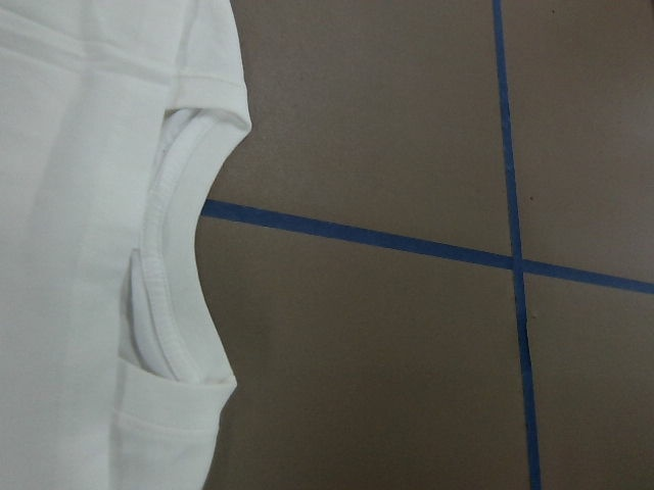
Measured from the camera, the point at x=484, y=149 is 0.37 metres away.
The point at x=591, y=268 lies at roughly 0.39 metres from the camera.
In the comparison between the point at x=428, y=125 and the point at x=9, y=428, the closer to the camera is the point at x=9, y=428.
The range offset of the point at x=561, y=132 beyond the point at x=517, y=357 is 0.09 metres.
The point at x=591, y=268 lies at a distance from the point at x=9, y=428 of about 0.40 metres.
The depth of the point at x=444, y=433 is 0.29 metres.
